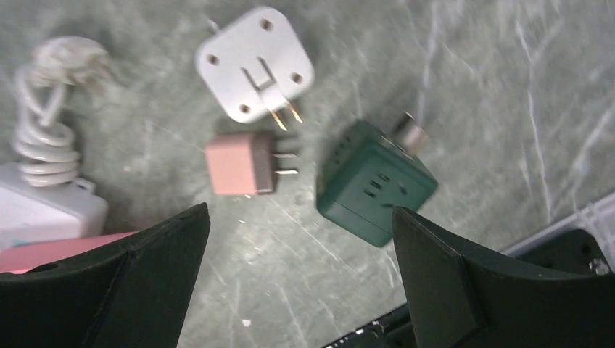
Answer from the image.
1. If the white power strip at (56, 213) were shoved to the left across the picture, would it head toward the middle or the edge?
The edge.
2. If this image were rotated 180 degrees, which side of the white power strip at (56, 213) would the gripper be on, right or left?
Left.
